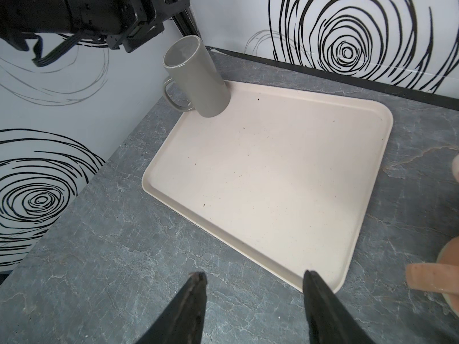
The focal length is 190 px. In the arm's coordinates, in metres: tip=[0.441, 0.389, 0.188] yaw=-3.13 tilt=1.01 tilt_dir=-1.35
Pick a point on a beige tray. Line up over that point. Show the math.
Beige tray: at (267, 172)
Going straight down, the gripper lands at: (295, 283)
Error right in the picture ≈ -0.029 m
Error up in the picture ≈ 0.146 m
Picture right, in the arm's axes = (cos(yaw), sin(yaw)) = (cos(-3.13), sin(-3.13)) = (-1.000, -0.012)
Picture up, in the arm's axes = (-sin(yaw), cos(yaw)) = (0.012, -1.000)
Move = error right × picture right + error up × picture up = -0.029 × (-1.000, -0.012) + 0.146 × (0.012, -1.000) = (0.031, -0.146) m
Target = tip + move = (0.441, 0.389) + (0.031, -0.146) = (0.472, 0.243) m
Distance to move = √(0.031² + (-0.146)²) = 0.149 m
Already lined up (within 0.02 m)? 0.149 ≥ 0.02, so no
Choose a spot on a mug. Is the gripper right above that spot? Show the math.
Mug: at (188, 63)
Going straight down, the gripper lands at: (295, 283)
Error right in the picture ≈ -0.121 m
Error up in the picture ≈ 0.288 m
Picture right, in the arm's axes = (cos(yaw), sin(yaw)) = (cos(-3.13), sin(-3.13)) = (-1.000, -0.012)
Picture up, in the arm's axes = (-sin(yaw), cos(yaw)) = (0.012, -1.000)
Move = error right × picture right + error up × picture up = -0.121 × (-1.000, -0.012) + 0.288 × (0.012, -1.000) = (0.124, -0.287) m
Target = tip + move = (0.441, 0.389) + (0.124, -0.287) = (0.565, 0.102) m
Distance to move = √(0.124² + (-0.287)²) = 0.313 m
Lined up (within 0.02 m)? 0.313 ≥ 0.02, so no
